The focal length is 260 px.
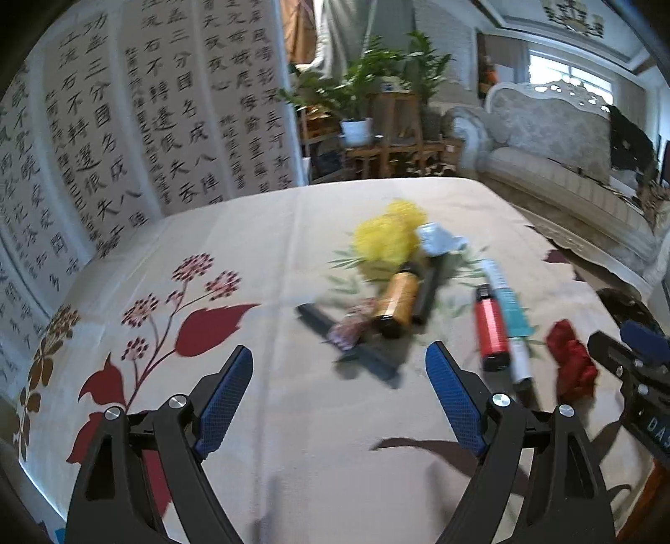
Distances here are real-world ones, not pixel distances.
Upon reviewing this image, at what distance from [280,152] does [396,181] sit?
29.49 inches

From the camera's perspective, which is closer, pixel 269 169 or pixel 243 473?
pixel 243 473

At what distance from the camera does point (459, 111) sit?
1211 mm

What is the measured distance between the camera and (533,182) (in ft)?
3.498

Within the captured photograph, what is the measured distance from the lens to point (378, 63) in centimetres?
90.7

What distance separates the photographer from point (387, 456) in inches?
4.74

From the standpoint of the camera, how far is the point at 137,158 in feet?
1.896

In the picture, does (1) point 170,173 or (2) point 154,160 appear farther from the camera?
(1) point 170,173

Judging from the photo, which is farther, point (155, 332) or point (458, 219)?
point (458, 219)

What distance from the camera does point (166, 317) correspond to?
0.215 m

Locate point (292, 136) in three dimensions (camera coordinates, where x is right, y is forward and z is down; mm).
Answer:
(-196, 952, -616)

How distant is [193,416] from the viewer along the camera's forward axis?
0.064 m

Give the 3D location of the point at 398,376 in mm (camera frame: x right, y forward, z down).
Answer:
(40, 160, 63)

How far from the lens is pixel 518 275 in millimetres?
216

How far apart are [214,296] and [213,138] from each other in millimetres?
802

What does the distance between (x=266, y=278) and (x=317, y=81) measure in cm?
121.1

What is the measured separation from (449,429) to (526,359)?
0.073 metres
